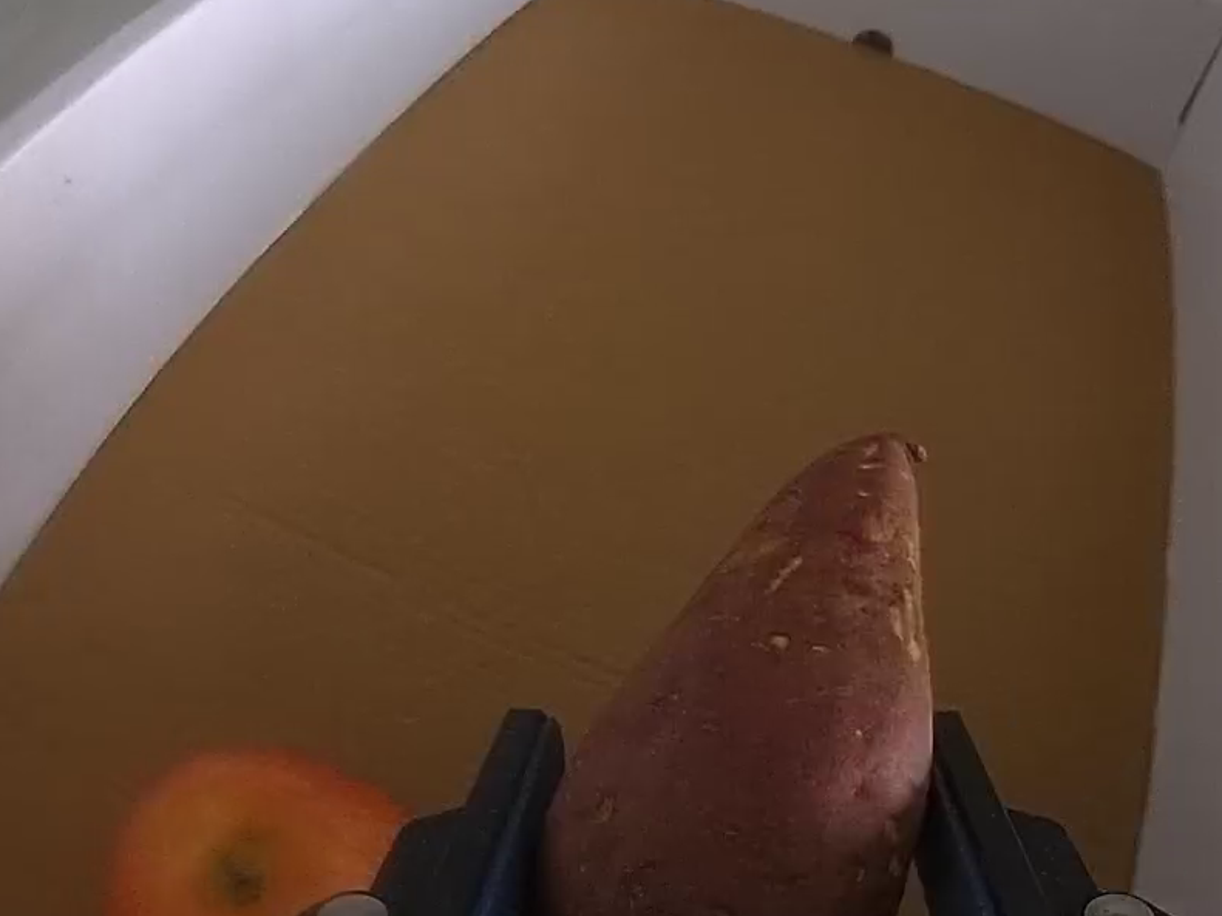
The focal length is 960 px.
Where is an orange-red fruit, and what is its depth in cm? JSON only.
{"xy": [227, 859], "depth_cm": 12.8}
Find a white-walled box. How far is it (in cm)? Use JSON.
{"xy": [13, 237], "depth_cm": 15.9}
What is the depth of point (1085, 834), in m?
0.21
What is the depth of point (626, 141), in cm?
32.3
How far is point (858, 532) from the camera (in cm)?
11.5
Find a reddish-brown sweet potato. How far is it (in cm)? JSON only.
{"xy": [740, 797], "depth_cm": 9.1}
